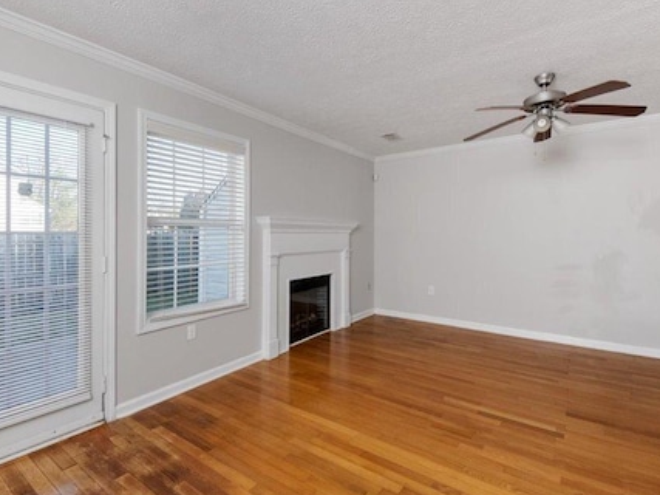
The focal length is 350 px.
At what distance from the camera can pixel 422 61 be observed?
2.43m

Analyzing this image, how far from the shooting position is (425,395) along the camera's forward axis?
295 centimetres

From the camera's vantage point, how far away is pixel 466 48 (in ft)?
7.35

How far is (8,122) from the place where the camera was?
2045mm

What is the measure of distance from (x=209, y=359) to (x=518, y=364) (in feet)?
9.90

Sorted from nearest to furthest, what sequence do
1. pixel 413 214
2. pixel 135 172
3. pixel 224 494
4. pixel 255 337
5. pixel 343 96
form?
pixel 224 494 < pixel 135 172 < pixel 343 96 < pixel 255 337 < pixel 413 214

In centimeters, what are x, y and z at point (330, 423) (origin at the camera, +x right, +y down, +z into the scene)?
(0, 122, 253)

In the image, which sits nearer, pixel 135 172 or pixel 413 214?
pixel 135 172

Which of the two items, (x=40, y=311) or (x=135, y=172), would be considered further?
(x=135, y=172)

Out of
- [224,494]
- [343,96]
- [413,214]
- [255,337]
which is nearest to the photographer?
[224,494]

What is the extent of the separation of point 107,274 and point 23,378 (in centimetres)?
73

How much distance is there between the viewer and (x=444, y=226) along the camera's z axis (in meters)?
4.99

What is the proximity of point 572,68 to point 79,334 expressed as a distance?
12.9ft

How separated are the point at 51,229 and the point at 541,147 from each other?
4.90 meters

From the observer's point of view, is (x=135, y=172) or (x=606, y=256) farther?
(x=606, y=256)

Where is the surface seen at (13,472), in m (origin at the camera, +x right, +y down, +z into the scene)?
(-1.76, 1.24, 2.05)

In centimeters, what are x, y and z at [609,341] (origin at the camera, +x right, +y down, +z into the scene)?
(314, 103, 393)

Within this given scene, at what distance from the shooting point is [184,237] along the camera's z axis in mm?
3028

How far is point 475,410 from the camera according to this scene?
8.86 ft

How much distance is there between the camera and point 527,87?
9.20 feet

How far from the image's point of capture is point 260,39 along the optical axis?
2.17 m

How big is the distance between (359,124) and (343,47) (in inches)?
66.5

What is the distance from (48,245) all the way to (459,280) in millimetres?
4494
